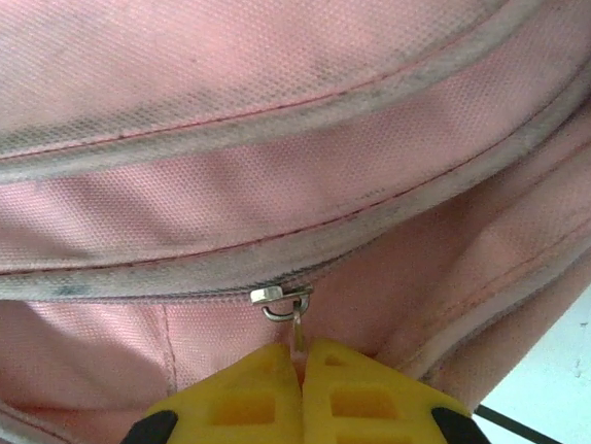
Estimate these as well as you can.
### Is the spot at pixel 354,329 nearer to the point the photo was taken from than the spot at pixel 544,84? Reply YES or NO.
NO

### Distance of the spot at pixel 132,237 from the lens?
91 mm

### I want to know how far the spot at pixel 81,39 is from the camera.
89 mm

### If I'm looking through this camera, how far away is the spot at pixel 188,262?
92 mm

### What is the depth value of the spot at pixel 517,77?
85 mm

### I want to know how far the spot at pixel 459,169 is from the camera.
92 mm

